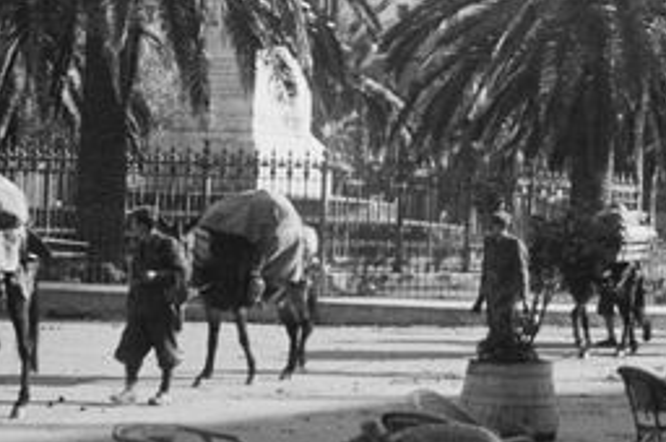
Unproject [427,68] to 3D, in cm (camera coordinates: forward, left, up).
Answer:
(2798, -128, 206)

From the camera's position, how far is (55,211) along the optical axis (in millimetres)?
30427

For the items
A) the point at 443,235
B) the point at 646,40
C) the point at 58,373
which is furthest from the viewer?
the point at 443,235

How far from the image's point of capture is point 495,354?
12637 mm

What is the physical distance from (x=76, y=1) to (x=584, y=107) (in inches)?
270

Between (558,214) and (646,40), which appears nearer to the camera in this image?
(558,214)

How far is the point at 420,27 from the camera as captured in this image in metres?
27.6

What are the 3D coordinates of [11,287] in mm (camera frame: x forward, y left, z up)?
(15422, 2361, -484)

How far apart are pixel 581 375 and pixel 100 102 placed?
8.39m

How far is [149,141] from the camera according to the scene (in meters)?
34.5

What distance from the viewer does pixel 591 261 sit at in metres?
17.0

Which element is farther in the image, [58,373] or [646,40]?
[646,40]

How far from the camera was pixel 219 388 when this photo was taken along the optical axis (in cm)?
1764

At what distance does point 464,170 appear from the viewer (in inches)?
1216

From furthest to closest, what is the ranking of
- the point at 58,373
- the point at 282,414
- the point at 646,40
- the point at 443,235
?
the point at 443,235
the point at 646,40
the point at 58,373
the point at 282,414

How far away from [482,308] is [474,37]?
13.0 feet

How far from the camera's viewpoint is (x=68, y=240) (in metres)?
26.8

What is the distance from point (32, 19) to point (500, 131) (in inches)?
331

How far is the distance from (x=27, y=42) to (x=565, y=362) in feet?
24.1

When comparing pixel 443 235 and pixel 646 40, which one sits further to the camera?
pixel 443 235

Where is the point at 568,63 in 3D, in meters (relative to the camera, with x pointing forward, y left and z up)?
(26.05, -2.97, 1.99)

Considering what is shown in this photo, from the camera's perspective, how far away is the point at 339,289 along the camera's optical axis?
2789 cm

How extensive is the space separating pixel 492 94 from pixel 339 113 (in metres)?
2.12
